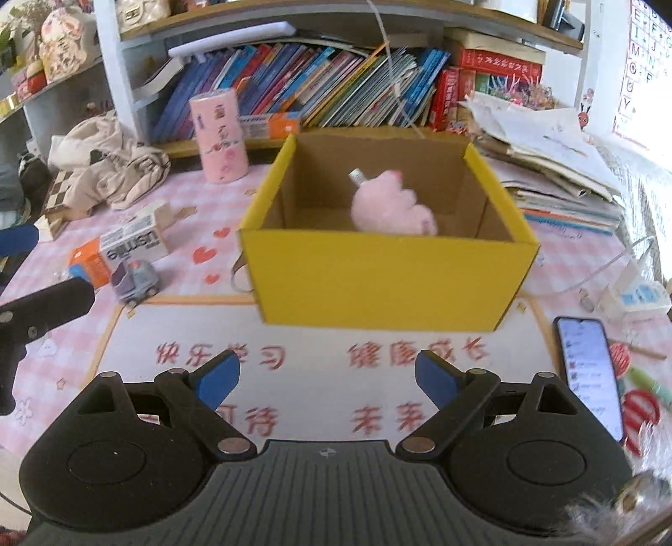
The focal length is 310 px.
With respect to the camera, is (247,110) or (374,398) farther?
(247,110)

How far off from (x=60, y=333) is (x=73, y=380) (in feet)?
0.297

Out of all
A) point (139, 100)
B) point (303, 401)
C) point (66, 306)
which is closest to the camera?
point (66, 306)

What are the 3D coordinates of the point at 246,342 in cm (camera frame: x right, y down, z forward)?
(-7.7, 6.1, 29.8)

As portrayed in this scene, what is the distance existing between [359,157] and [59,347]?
0.468 m

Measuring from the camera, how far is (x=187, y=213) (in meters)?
0.468

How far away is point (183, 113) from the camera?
0.572 m

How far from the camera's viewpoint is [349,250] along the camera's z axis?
232 mm

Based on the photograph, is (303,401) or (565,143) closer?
(303,401)

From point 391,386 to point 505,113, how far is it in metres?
0.536

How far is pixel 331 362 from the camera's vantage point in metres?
0.282

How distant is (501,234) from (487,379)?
0.233m

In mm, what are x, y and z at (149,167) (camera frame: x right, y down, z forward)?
(-347, -222, 522)

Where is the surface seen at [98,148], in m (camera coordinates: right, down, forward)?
(-0.448, -0.261, 0.459)

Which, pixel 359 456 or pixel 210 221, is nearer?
pixel 359 456

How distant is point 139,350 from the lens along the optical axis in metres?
0.291

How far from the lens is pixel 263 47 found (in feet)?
1.582

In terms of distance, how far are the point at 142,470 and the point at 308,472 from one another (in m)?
0.030

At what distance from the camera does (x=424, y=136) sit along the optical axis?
22.47 inches

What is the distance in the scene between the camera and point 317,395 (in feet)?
0.849

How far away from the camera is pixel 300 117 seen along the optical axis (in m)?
0.569

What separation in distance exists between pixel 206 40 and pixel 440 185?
1.489ft

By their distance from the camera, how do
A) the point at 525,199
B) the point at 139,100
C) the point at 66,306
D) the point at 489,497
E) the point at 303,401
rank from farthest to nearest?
the point at 139,100
the point at 525,199
the point at 303,401
the point at 66,306
the point at 489,497
